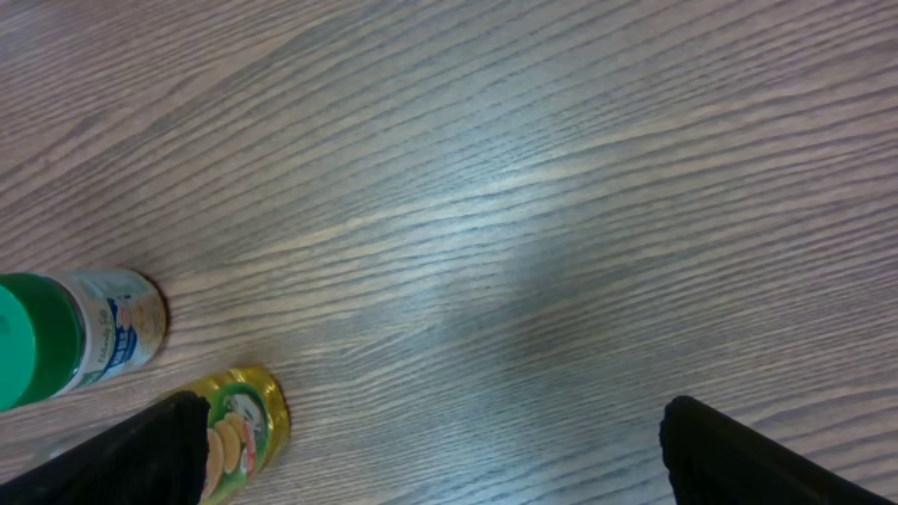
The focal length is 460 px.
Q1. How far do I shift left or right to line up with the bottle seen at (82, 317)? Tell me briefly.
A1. Just about 185 mm to the left.

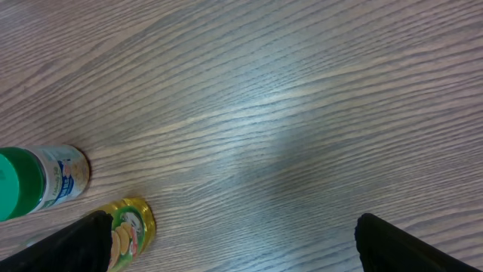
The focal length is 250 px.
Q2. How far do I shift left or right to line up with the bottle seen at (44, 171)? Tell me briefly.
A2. Just about 185 mm to the left.

